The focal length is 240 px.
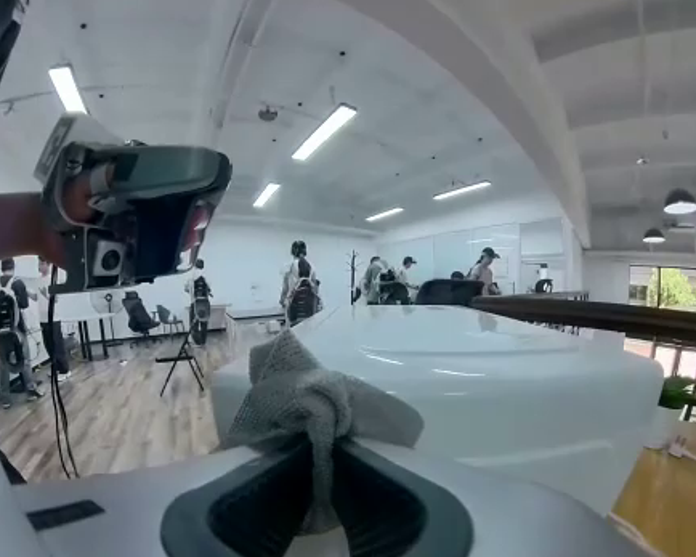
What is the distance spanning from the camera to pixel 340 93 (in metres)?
2.934

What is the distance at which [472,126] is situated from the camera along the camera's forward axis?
3524 millimetres

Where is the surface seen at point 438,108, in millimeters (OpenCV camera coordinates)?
(1344, -2525, 3220)

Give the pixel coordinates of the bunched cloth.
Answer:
(305, 390)

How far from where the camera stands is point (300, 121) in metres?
3.433

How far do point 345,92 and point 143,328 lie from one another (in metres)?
5.222

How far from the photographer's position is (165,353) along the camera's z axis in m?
3.255

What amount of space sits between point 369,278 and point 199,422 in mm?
3052

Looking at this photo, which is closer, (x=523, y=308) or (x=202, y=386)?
(x=523, y=308)

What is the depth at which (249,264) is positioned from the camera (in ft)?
17.558

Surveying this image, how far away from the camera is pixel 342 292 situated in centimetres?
602.2

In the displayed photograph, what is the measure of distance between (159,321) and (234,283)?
6.024 feet

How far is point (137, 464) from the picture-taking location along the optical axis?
892 millimetres

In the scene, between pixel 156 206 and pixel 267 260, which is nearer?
pixel 156 206

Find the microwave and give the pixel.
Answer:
[488, 374]

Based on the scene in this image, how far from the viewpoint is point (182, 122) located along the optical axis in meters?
2.803

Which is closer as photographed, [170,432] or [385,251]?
[170,432]

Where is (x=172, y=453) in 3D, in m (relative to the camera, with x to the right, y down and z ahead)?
(-1.134, 1.100, 1.077)

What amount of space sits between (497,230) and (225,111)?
5164mm
